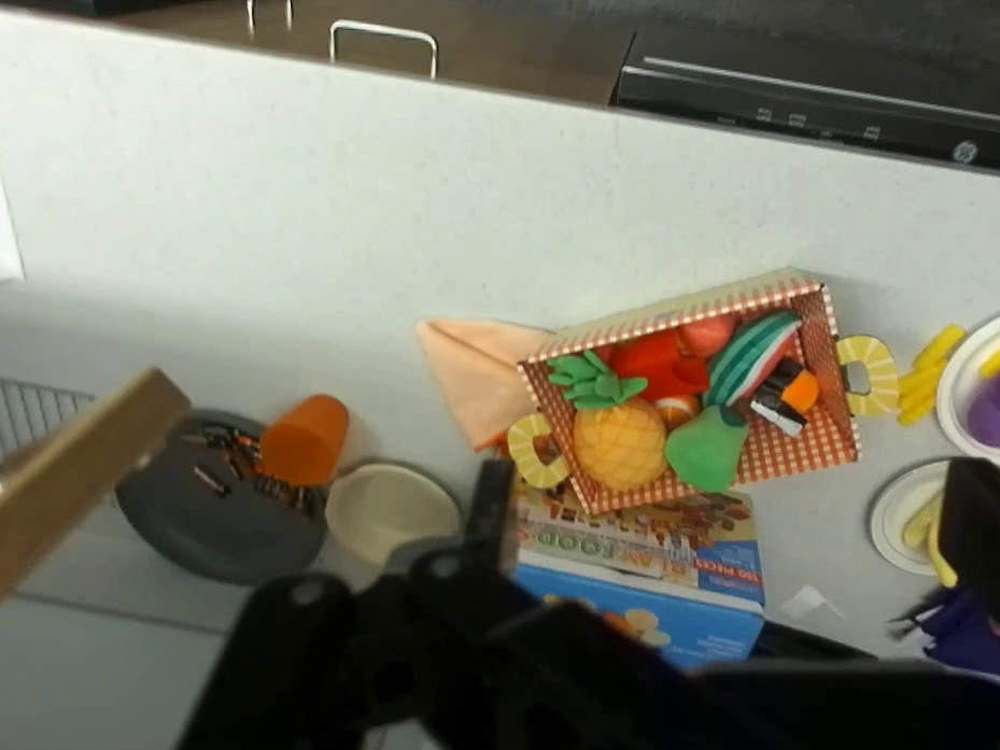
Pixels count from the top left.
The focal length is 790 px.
Input: Which side edge of the image, right or left, would the green pear reach first if pushed sideways along the shortest route out?
Output: right
Input: Is the horizontal gap from the dark pan at (213, 527) to the left edge bigger than half the image width?
Output: no
Input: Could the gripper sweep through the whole right half of the photo and hit the green pear?
Output: yes
